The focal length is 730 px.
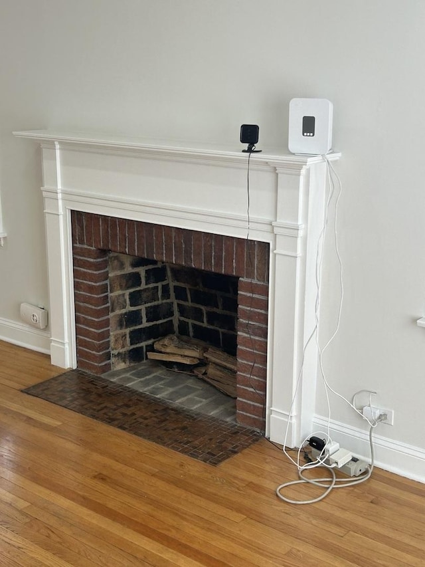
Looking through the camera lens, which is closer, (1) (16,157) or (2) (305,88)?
(2) (305,88)

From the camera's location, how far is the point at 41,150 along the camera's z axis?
386 cm

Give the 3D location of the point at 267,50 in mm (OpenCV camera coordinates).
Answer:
(221, -938, 2943)

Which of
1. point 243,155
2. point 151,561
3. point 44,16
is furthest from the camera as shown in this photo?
point 44,16

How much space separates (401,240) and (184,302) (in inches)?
62.5

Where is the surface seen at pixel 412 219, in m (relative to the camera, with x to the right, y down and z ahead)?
(0.74, -0.24, 2.70)

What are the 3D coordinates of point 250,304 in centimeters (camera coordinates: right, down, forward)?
(16, 9, 313)

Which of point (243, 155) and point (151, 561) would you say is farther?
point (243, 155)

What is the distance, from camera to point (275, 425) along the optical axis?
3.13 meters

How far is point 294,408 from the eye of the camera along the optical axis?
3.05 m

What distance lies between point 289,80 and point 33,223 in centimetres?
182

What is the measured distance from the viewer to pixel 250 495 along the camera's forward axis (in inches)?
109

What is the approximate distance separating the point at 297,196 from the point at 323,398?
2.90 feet

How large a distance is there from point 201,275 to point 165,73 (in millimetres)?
1079

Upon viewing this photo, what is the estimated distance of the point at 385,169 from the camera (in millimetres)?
2730

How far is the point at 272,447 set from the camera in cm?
312

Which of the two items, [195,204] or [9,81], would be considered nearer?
[195,204]

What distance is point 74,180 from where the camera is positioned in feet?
12.1

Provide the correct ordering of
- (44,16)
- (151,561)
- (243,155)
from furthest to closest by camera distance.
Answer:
(44,16) > (243,155) > (151,561)

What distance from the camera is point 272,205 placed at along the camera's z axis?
293 cm

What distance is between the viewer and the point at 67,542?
247 centimetres

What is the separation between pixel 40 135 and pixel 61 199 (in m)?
0.34

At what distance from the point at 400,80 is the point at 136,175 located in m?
1.30
